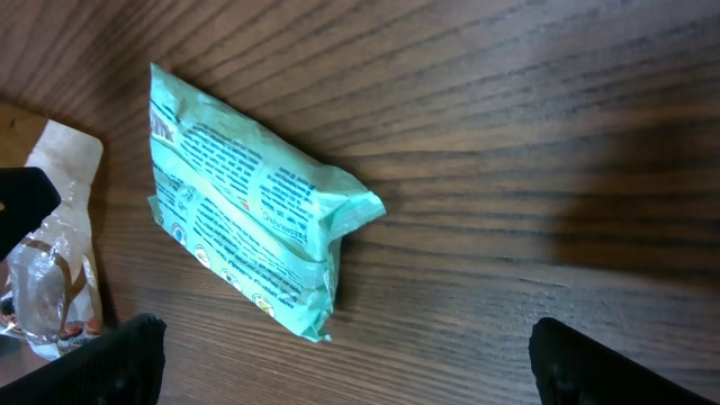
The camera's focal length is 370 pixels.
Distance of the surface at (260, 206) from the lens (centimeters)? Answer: The surface at (260, 206) sits about 12.9 cm away.
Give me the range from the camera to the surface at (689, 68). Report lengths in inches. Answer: 3.3 in or so.
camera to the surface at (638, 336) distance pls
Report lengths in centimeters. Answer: About 10.6 cm.
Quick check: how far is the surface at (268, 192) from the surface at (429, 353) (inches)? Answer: Straight line: 3.6 in.
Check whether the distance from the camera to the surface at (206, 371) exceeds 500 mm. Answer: no
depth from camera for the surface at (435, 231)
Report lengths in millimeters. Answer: Maybe 130 mm.
